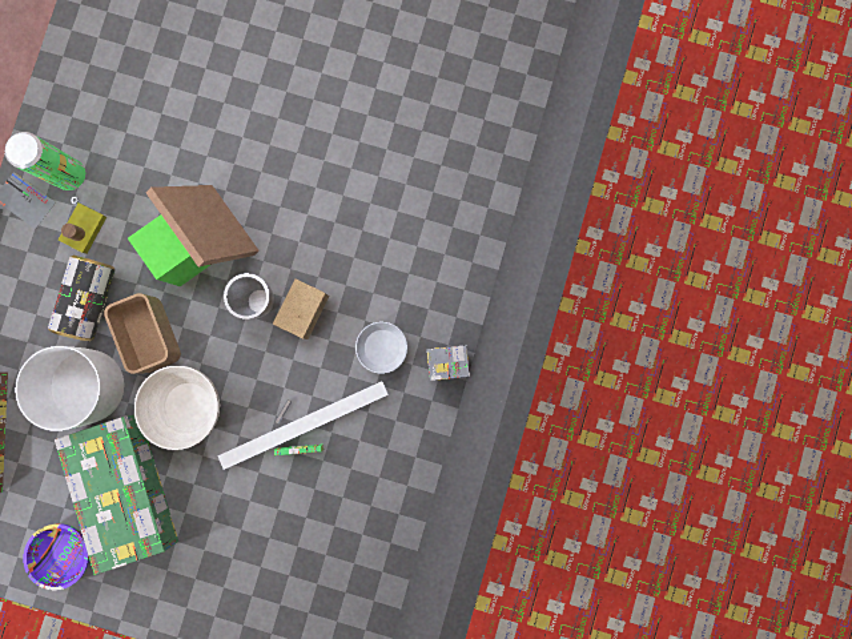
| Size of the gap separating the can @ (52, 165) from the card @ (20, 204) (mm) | 23 |
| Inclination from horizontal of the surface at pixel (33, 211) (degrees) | 0 |
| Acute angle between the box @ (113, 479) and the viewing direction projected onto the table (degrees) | 19 |
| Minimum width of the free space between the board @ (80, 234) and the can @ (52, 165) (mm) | 26 |
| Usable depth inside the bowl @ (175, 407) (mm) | 51 |
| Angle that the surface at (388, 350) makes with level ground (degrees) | 0 |
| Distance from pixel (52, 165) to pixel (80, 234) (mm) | 113 |
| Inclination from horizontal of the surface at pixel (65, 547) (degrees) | 0 |
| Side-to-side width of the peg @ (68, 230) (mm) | 23 |
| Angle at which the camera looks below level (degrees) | 86 |
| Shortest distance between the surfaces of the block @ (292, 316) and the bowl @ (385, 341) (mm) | 72 |
